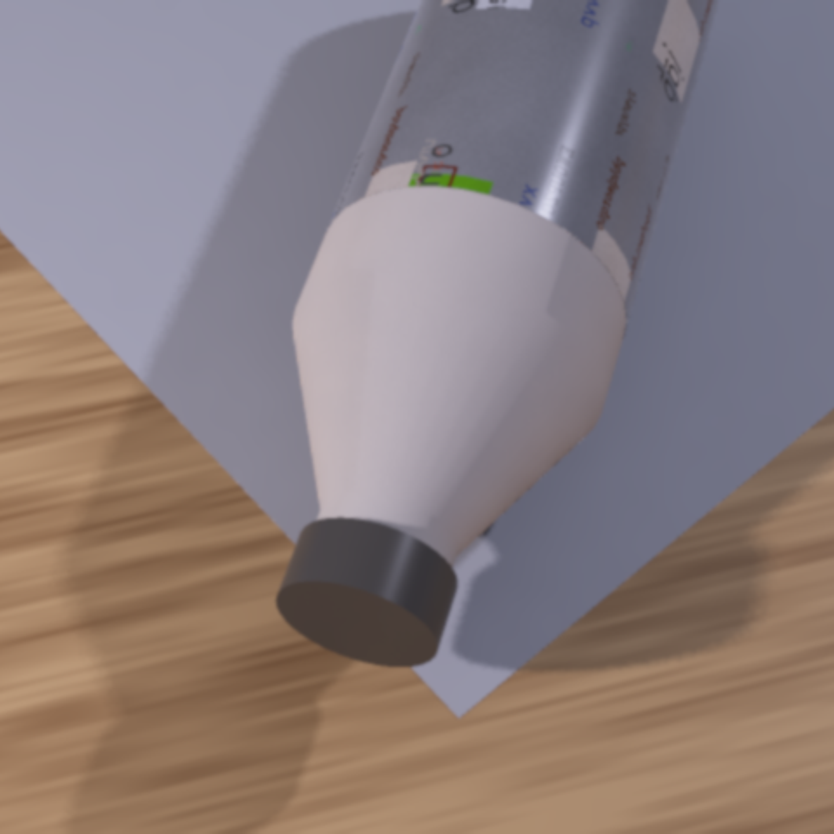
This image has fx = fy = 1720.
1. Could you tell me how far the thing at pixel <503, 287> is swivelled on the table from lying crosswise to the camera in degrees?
74
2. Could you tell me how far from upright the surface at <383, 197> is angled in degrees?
53
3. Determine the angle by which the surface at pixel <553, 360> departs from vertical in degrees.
38
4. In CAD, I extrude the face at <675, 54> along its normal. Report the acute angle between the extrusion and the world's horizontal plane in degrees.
34
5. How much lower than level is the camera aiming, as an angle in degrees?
58
